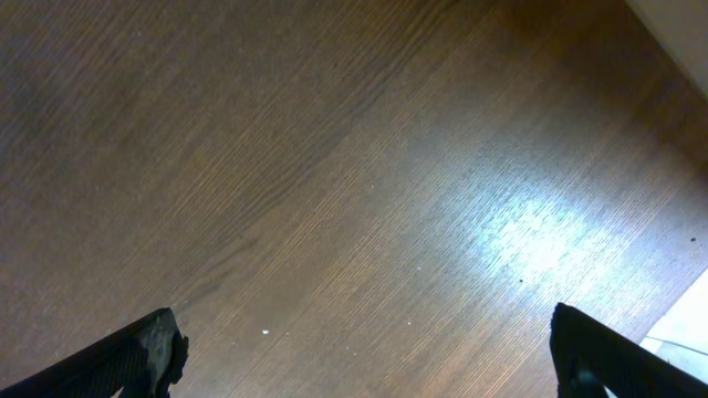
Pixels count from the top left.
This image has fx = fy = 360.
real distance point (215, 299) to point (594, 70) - 40 cm
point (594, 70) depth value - 32 cm
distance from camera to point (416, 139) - 31 cm
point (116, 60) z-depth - 28 cm
